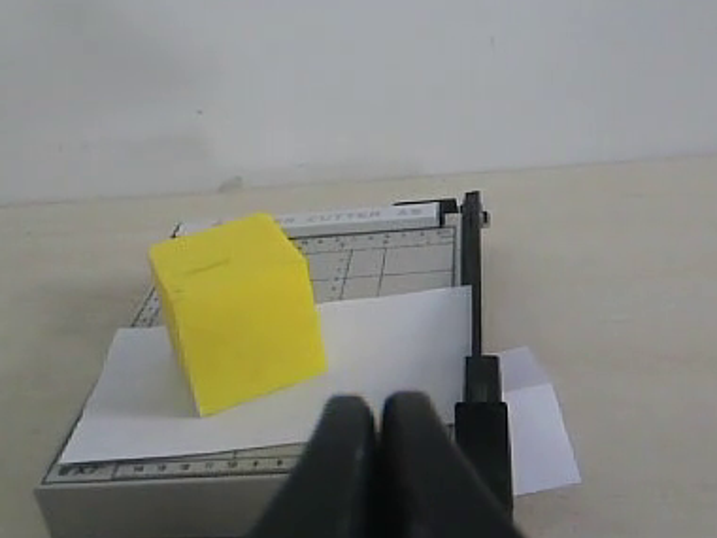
**Question:** Along the viewing direction, how far away is the surface at (304, 265)? Answer in centimetres.
**Answer:** Roughly 40.9 cm from the viewpoint.

**Question:** The surface at (297, 327) or the surface at (65, 0): which one is farther away from the camera?
**Answer:** The surface at (65, 0), I'd say.

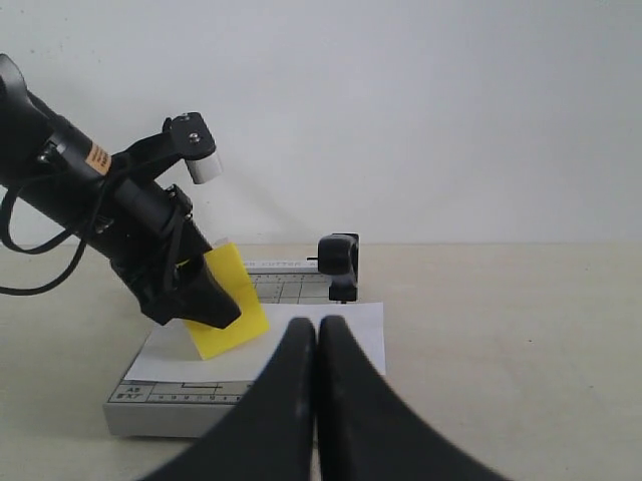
**Question:** Along the viewing direction, how far away is the surface at (46, 381)? Answer in centimetres.
**Answer:** Roughly 46.6 cm from the viewpoint.

**Question:** The surface at (223, 59) or the surface at (232, 463): which one is farther away from the camera?
**Answer:** The surface at (223, 59), I'd say.

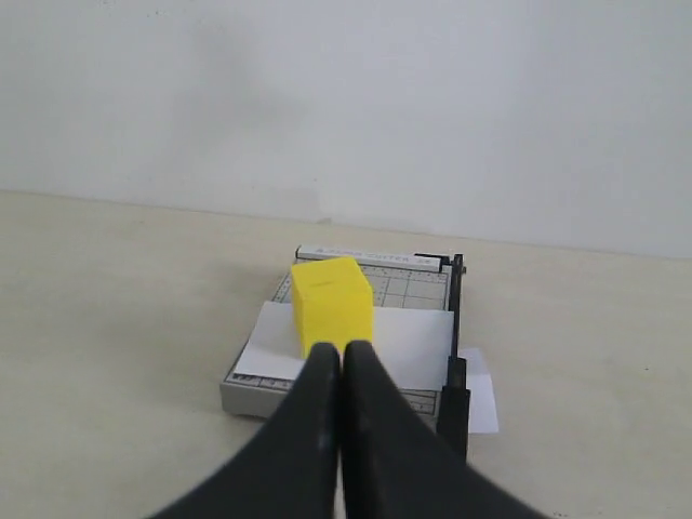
**Question:** Along the viewing direction, how far away is the surface at (343, 68)? Answer in centimetres.
**Answer:** Roughly 64.9 cm from the viewpoint.

**Question:** The surface at (61, 422) or the surface at (271, 189): which one is farther away from the camera?
**Answer:** The surface at (271, 189), I'd say.

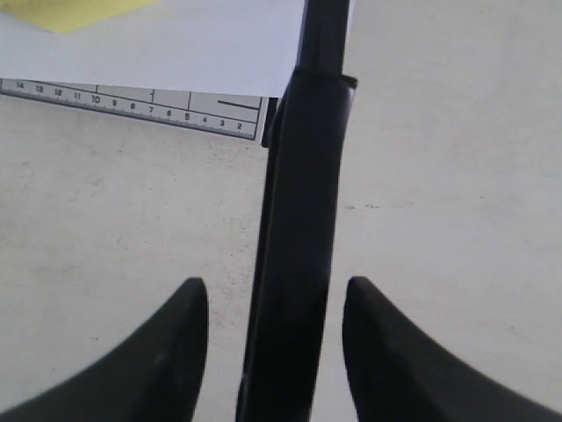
**Question:** Along the viewing direction, how far away is the surface at (390, 194)? Answer in centimetres.
**Answer:** Roughly 30.4 cm from the viewpoint.

**Question:** The surface at (131, 132) or the surface at (48, 30): which one is farther away from the camera?
**Answer:** The surface at (131, 132), I'd say.

